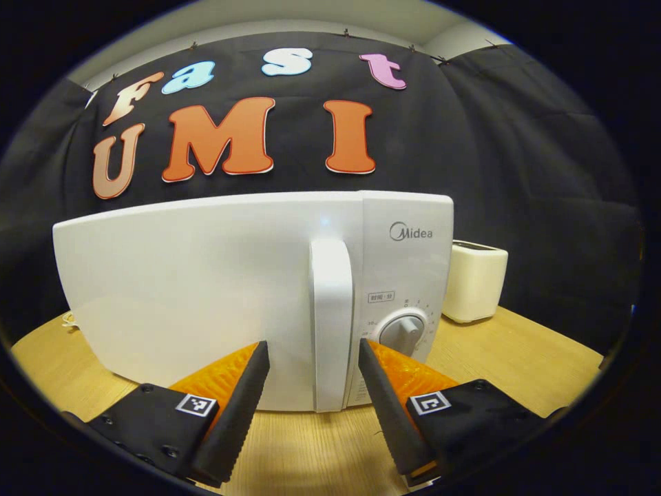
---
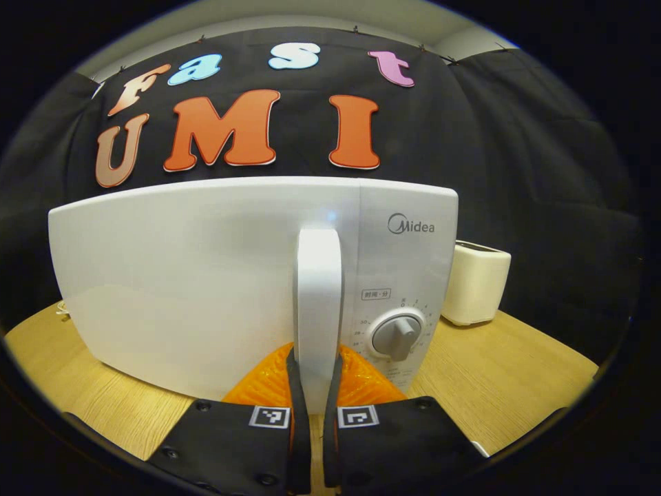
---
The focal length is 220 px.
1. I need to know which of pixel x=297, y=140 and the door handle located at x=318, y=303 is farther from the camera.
pixel x=297, y=140
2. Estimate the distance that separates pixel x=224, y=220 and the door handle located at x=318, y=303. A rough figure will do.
7 centimeters
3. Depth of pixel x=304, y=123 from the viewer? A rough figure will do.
55 centimeters
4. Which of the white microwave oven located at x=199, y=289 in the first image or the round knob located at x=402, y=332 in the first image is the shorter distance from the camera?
the white microwave oven
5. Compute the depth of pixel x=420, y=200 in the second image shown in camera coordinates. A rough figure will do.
12 centimeters
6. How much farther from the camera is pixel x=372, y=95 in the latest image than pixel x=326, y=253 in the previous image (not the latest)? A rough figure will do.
43 centimeters
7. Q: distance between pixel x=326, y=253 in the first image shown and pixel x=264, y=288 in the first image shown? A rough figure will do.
5 centimeters
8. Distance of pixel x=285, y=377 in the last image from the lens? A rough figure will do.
10 centimeters
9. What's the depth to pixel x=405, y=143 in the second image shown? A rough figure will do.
57 centimeters
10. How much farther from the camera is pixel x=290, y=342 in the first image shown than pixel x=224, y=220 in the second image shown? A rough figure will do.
3 centimeters
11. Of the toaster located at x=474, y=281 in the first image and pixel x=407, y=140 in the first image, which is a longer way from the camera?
pixel x=407, y=140 in the first image
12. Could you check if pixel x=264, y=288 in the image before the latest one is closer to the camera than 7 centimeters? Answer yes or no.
no
